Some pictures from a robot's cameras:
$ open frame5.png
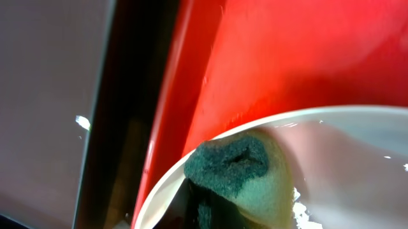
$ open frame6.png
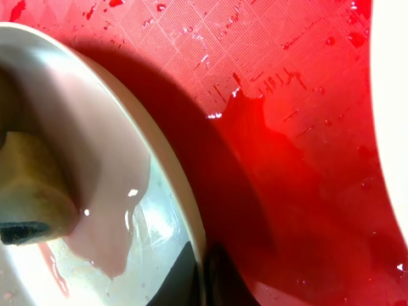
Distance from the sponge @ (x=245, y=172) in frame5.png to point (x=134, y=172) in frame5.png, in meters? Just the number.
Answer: 0.065
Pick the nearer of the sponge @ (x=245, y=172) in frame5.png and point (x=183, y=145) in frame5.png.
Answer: sponge @ (x=245, y=172) in frame5.png
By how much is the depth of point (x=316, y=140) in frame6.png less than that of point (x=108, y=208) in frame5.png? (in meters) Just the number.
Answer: 0.057
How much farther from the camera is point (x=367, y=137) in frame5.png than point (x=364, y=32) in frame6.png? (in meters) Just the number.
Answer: 0.021
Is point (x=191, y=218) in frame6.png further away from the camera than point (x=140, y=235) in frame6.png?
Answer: No
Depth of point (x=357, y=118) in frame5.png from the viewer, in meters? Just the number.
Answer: 0.081
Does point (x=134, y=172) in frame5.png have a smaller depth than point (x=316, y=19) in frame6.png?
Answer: No
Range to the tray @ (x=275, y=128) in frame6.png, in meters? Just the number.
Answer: 0.078
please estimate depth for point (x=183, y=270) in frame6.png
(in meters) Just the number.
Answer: 0.070
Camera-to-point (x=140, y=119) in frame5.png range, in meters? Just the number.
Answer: 0.105
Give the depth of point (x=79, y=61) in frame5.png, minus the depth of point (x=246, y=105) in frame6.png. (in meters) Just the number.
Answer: 0.024
